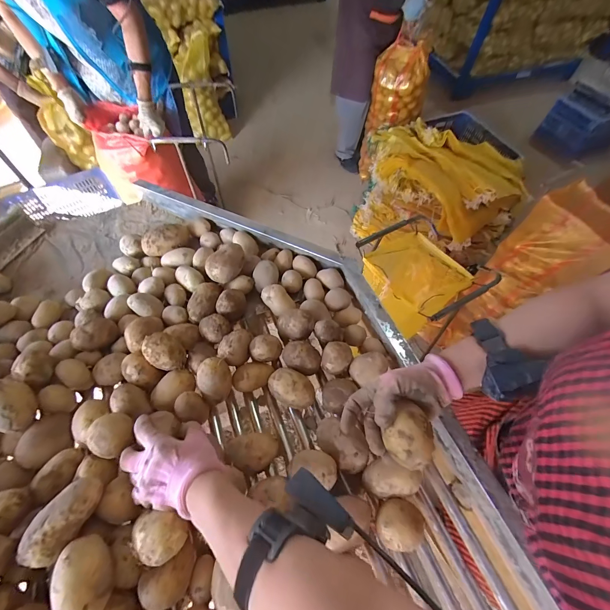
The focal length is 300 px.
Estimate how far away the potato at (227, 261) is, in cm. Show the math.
Edges: (209, 278), (242, 248)
Physical size ~ 8.5 cm
Size in the image = sqrt((242 - 209)**2 + (278 - 248)**2) = 45 px
Depth = focal length * physical size / size in the image = 300 * 8.5 / 45 = 56.7 cm
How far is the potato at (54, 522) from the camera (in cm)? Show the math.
Edges: (94, 477), (22, 566)
Physical size ~ 12.7 cm
Size in the image = sqrt((94 - 22)**2 + (566 - 477)**2) = 114 px
Depth = focal length * physical size / size in the image = 300 * 12.7 / 114 = 33.4 cm
